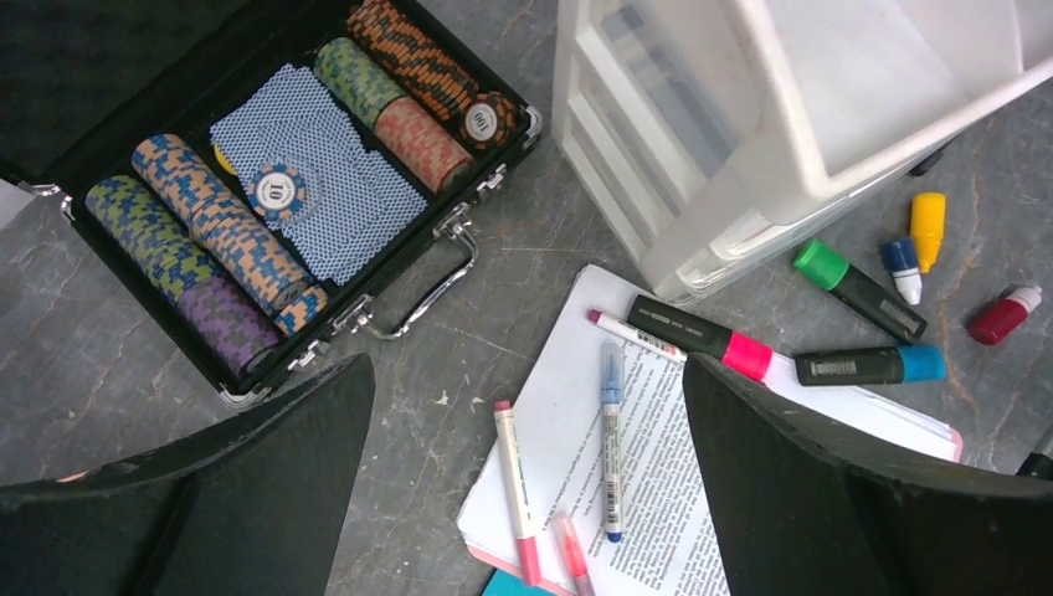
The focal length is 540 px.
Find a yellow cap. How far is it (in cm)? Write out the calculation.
Location: (930, 201)
Opposite edges: (923, 272), (929, 193)
Apparent span = √((929 − 923)² + (272 − 193)²) = 79 px
Real span ≈ 6.2 cm
Depth = focal length × real span / apparent span = 540 × 6.2 / 79 = 42.4 cm
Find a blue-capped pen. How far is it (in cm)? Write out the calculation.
Location: (612, 360)
Opposite edges: (610, 540), (613, 342)
Apparent span = √((613 − 610)² + (540 − 342)²) = 198 px
Real span ≈ 13.6 cm
Depth = focal length × real span / apparent span = 540 × 13.6 / 198 = 37.1 cm
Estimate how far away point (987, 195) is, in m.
0.42
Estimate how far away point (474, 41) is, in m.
0.44
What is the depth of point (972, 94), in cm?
20.9
